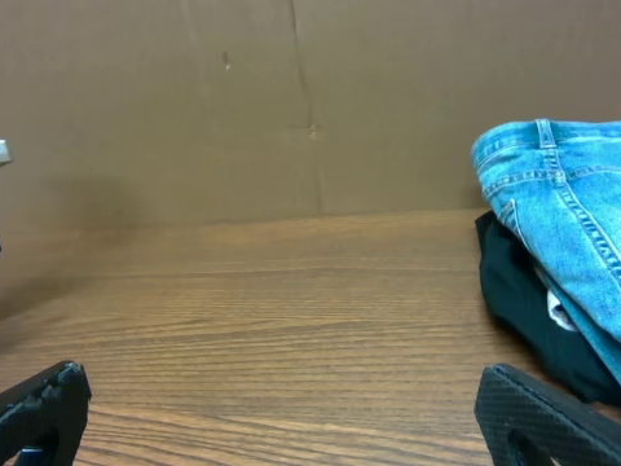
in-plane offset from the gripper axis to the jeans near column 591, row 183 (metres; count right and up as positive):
[0.262, -0.039]
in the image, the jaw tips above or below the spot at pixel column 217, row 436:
above
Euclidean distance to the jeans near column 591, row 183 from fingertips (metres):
0.378
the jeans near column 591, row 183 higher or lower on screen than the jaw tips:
higher
